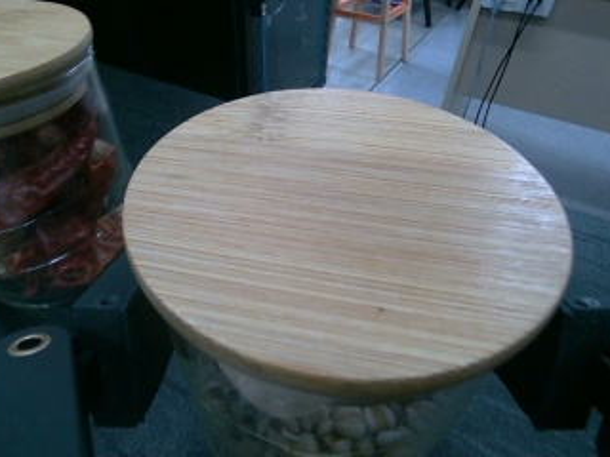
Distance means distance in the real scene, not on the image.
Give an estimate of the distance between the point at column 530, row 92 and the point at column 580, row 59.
0.14 m
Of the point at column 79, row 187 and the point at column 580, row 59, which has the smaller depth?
the point at column 79, row 187
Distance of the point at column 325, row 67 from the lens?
1.96 m
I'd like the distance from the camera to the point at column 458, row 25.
2.81 m
